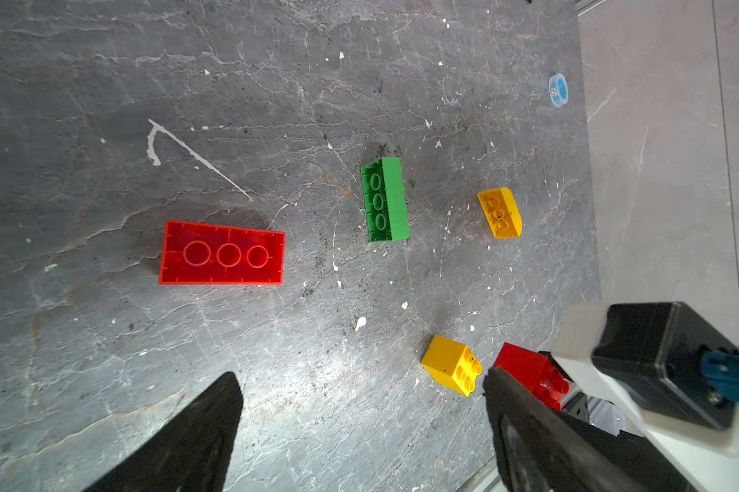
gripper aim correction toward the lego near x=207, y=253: left 9 centimeters and up 1 centimeter
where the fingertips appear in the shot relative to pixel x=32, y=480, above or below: above
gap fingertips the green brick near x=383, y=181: 16 centimeters
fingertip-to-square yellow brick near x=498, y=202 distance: 30 centimeters
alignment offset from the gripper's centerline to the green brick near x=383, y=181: right 2 centimeters and up 2 centimeters
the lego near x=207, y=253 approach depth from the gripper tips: 7 centimeters
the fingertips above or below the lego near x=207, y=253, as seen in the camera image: below
